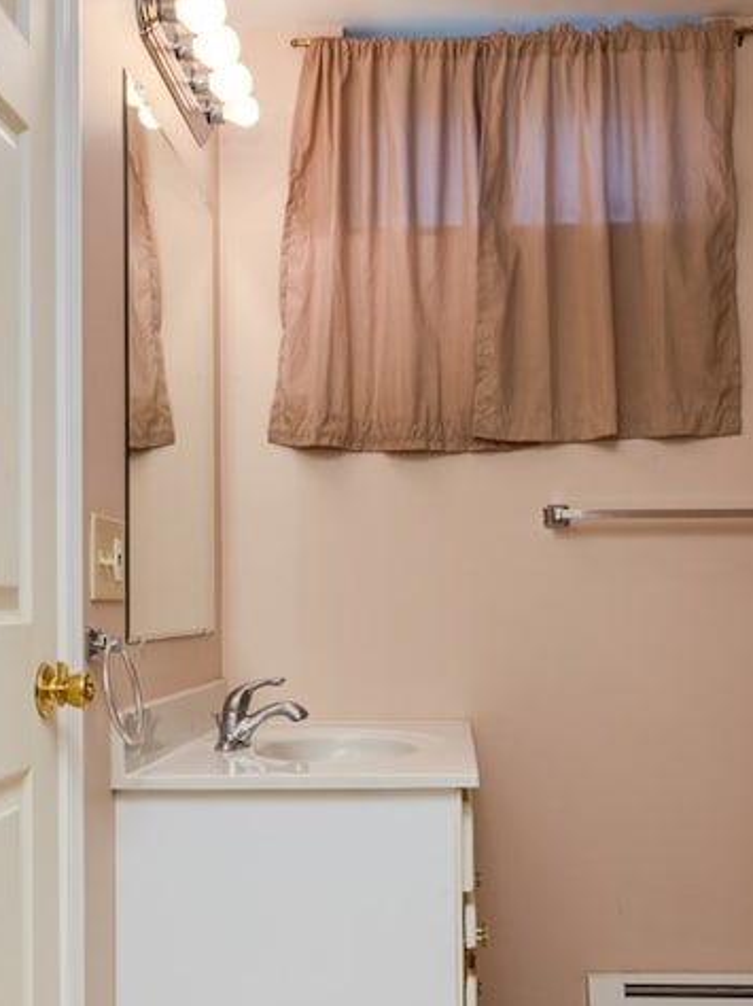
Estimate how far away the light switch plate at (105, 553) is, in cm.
202.3
